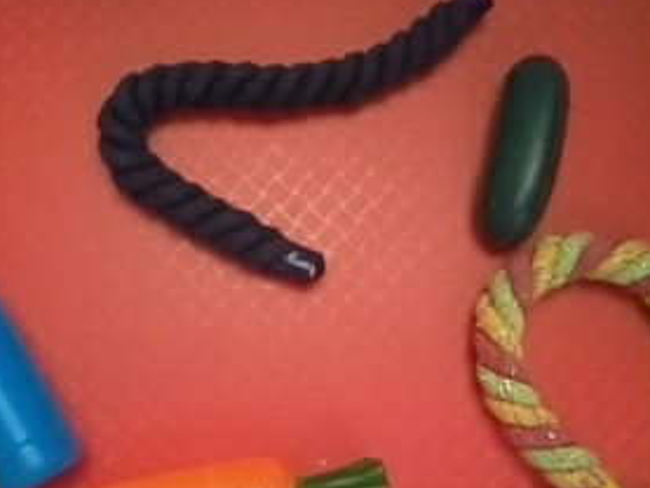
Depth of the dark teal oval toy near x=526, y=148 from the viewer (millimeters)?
~266 mm
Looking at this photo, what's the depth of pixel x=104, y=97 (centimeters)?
~28.1 cm
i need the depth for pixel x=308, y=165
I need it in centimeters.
~28.0 cm
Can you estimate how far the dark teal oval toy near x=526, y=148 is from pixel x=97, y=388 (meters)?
~0.166 m
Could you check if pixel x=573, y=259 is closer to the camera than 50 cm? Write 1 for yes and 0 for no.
1
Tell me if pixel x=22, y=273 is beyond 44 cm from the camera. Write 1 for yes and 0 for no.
0
